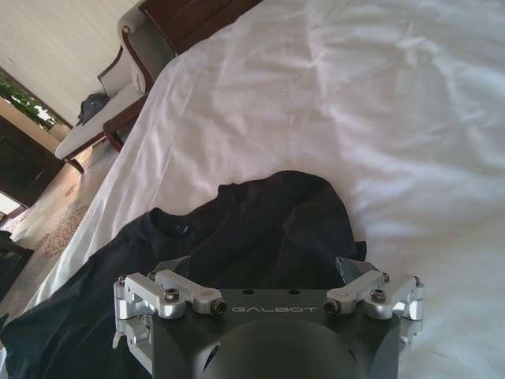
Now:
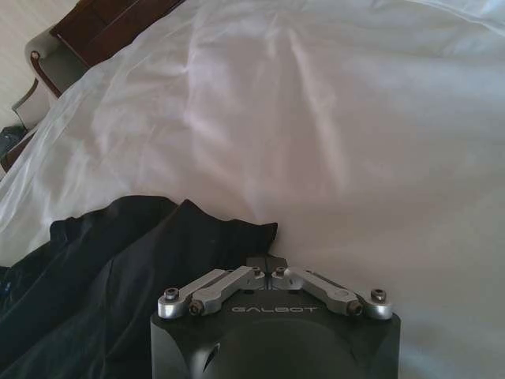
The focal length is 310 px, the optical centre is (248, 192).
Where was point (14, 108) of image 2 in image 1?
[99, 77]
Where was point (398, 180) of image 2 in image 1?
out of view
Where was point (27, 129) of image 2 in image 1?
[108, 97]
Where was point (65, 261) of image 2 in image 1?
[243, 215]
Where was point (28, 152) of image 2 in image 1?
[144, 123]
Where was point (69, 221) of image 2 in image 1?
[233, 186]
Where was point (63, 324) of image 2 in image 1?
[252, 258]
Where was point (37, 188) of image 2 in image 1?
[178, 156]
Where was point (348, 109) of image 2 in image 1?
[497, 122]
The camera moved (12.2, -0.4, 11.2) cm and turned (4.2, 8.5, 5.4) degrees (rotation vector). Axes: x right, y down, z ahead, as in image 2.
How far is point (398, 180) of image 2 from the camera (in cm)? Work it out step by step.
Same point in image 1: out of view, so can't triangulate
Estimated depth ≈ 18.3 cm
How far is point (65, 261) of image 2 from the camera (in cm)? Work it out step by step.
Same point in image 1: (243, 215)
Lens distortion: small
Corrected for the turn = (243, 215) rotated by (-4.2, -8.5, -5.4) degrees = (200, 241)
Shift in x = 200 - 65 = 135 px
Pixels from centre = 200 - 248 = -48 px
Depth = (focal length × move right - pixels from centre × move ahead) / shift = (310 × 12.2 - (-48) × 11.2) / 135 = (3782 - (-537.6)) / 135 = 4319.6 / 135 = 32.0 cm
